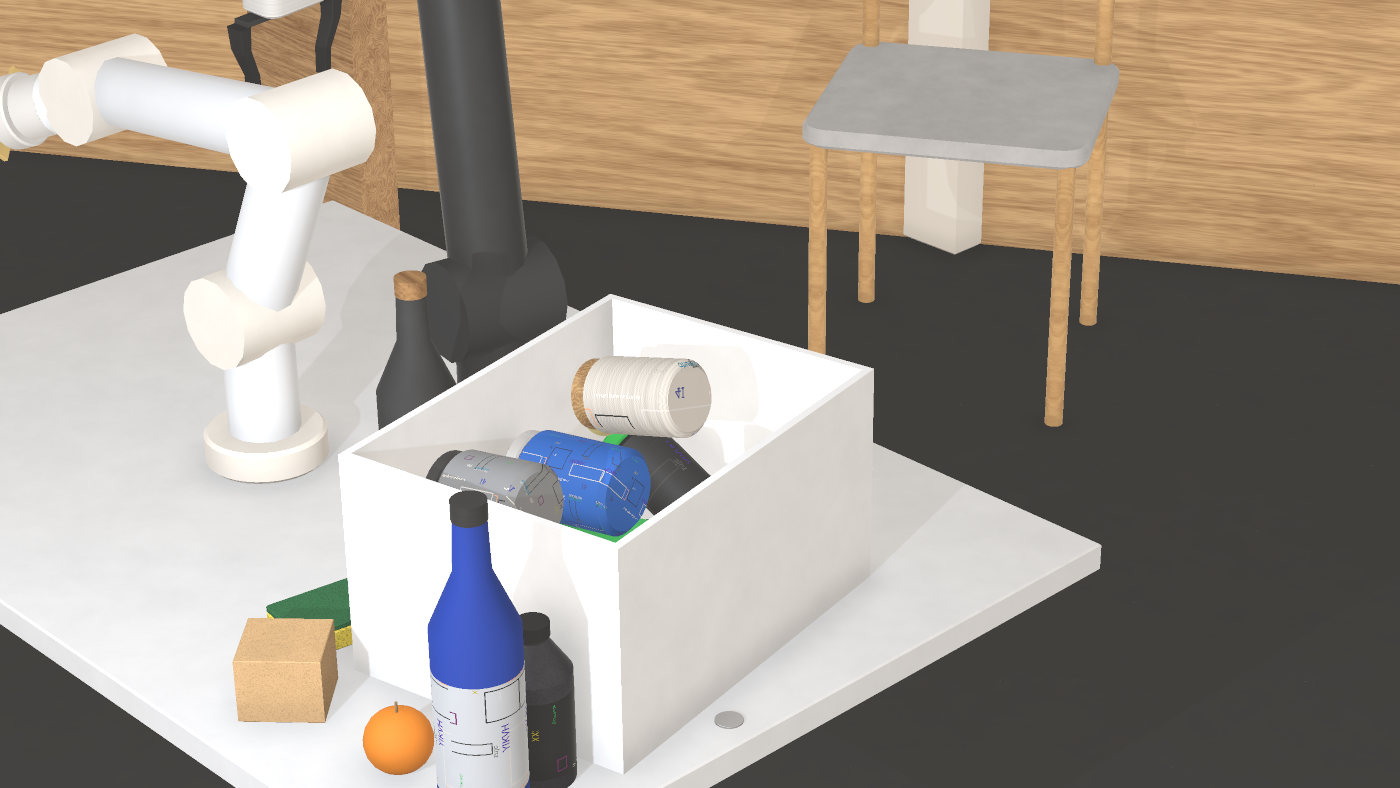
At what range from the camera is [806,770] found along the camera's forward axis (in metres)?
3.56

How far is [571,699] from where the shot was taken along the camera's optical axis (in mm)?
2351

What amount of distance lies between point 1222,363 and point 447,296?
2137 mm

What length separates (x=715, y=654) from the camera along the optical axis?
8.124ft

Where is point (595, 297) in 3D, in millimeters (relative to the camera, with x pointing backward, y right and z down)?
(-4847, -179, -166)

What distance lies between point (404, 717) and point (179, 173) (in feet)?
10.36

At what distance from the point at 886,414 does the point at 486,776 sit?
2.23 metres

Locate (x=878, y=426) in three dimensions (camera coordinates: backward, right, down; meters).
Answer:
(-4.405, 0.279, 0.051)

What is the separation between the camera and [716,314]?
15.683 feet

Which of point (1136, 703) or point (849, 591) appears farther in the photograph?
point (1136, 703)

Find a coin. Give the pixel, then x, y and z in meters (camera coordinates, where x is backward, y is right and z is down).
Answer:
[729, 719], at (-2.466, 0.026, 0.284)

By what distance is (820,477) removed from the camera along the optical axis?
255.6 cm

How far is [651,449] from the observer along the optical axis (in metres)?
2.67

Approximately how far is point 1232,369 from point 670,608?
2365 mm

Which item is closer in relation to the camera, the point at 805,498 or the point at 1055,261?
the point at 805,498

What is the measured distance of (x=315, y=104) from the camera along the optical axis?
264.9cm

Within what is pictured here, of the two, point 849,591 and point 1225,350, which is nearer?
point 849,591

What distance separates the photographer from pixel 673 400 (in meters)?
2.54
